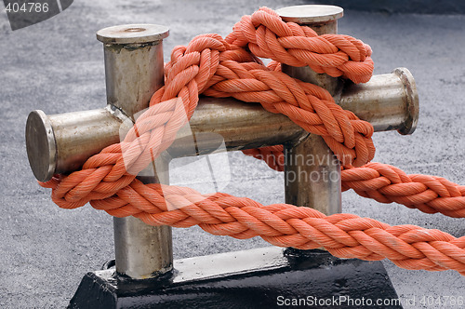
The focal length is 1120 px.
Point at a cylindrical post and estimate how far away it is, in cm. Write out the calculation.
Position in the image: (207, 118)
Endpoints: (26, 143), (417, 101)
Size in pixels = sqrt((417 - 26)^2 + (143 - 101)^2) = 393 px
True size ≈ 76.0 cm
Depth = focal length * true size / size in pixels = 1120 * 76.0 / 393 = 216.6 cm
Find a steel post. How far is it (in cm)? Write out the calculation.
Position in the image: (132, 99)
Endpoints: (132, 26), (143, 277)
Size in pixels = sqrt((143 - 132)^2 + (277 - 26)^2) = 251 px
True size ≈ 48.1 cm
Depth = focal length * true size / size in pixels = 1120 * 48.1 / 251 = 214.6 cm
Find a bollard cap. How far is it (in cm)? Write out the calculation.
Position in the image: (133, 33)
Endpoints: (97, 35), (168, 32)
Size in pixels = sqrt((168 - 97)^2 + (35 - 32)^2) = 71 px
True size ≈ 13.6 cm
Depth = focal length * true size / size in pixels = 1120 * 13.6 / 71 = 214.5 cm
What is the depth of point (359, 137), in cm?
222.4
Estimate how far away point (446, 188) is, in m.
2.521
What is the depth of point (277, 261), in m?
2.299
